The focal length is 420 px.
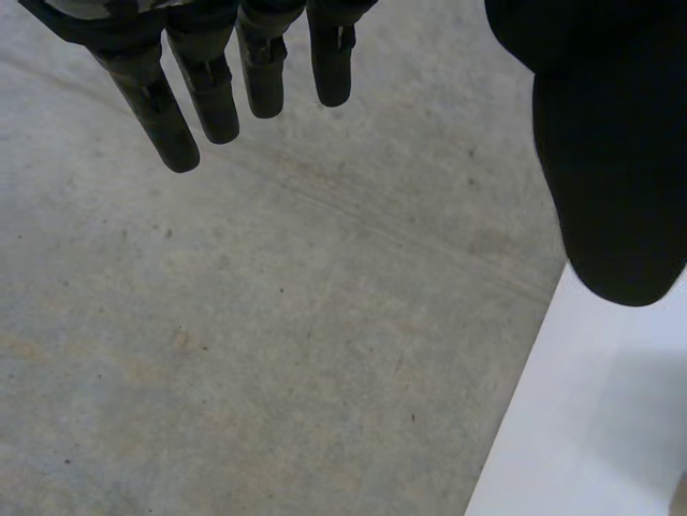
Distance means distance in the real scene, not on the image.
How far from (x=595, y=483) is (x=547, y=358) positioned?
180 millimetres

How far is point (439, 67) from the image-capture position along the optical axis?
582mm

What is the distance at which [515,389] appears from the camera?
1.708 feet

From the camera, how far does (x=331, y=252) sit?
551 millimetres

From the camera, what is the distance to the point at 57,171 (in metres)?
0.575

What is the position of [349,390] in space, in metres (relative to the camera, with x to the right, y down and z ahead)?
(0.006, 0.161, 0.527)

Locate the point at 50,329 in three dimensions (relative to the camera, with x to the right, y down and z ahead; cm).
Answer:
(-38.4, 8.9, 54.6)

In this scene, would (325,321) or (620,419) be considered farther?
(325,321)

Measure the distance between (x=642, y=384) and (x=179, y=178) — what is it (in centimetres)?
55.3

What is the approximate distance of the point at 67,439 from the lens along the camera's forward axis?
0.527 m

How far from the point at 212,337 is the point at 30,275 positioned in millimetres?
261

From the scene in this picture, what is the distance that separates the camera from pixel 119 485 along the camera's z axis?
518 millimetres

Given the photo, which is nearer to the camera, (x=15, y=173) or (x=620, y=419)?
(x=620, y=419)

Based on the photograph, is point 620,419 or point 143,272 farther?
point 143,272

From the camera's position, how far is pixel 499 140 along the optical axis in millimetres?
566

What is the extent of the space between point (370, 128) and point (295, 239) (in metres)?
0.182

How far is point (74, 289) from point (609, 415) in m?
0.613

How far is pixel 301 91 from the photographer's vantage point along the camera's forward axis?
0.582m

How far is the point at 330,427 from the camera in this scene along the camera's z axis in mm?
522

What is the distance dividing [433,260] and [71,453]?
0.519m

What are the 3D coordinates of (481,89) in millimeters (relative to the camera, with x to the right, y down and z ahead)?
(188, -236, 576)
